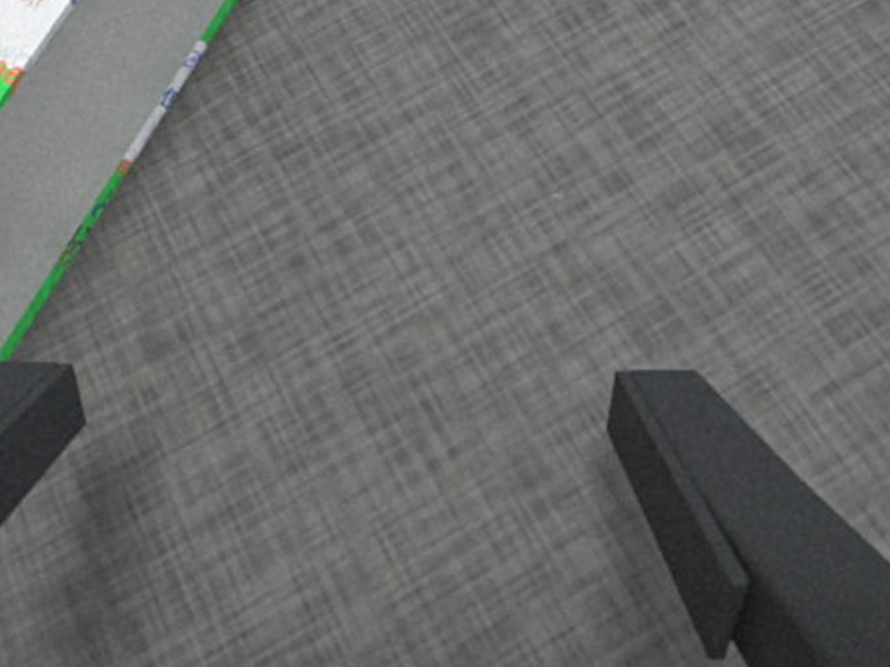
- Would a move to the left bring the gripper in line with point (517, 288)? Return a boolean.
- false
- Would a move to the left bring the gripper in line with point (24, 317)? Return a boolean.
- true
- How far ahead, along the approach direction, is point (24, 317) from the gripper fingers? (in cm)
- Approximately 2.8 centimetres.
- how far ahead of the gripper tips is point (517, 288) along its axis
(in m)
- Looks like 0.026 metres.
